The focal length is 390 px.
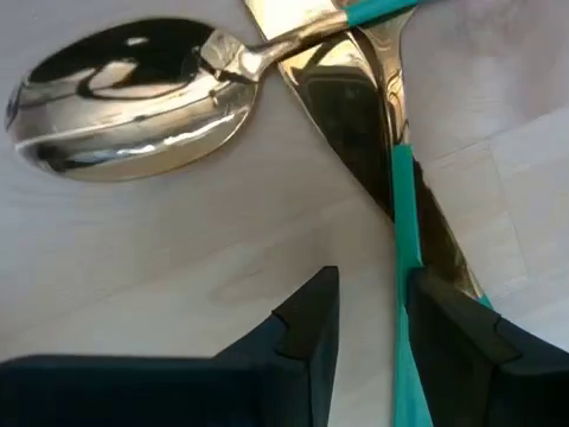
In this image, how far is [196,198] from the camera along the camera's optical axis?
109 mm

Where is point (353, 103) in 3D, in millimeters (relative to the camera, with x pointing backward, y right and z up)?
(-99, 18, 29)

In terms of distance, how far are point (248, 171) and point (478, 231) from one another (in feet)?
0.220

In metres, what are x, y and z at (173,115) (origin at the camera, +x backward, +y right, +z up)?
(-0.102, -0.028, 0.025)

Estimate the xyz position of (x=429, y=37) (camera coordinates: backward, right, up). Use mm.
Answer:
(-95, 37, 45)

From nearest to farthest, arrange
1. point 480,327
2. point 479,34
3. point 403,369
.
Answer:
point 480,327
point 479,34
point 403,369

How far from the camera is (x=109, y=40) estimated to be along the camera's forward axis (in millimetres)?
100

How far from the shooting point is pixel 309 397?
6.2cm

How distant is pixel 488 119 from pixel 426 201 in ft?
0.090

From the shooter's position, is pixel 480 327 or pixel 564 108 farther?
pixel 564 108

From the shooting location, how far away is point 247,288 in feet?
0.372

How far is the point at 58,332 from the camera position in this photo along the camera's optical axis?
0.121m

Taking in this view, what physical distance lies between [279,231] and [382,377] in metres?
0.057

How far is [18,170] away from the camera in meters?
0.110

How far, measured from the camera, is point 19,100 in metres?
0.105

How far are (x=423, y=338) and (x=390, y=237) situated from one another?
0.032 m

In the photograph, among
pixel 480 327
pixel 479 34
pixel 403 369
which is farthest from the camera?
pixel 403 369

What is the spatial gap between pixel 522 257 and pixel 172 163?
0.102 metres

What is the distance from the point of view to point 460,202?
10.3cm

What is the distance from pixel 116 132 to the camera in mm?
103

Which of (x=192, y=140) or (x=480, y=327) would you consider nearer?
(x=480, y=327)

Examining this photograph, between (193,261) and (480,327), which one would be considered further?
(193,261)

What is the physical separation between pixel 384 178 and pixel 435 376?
0.051 metres
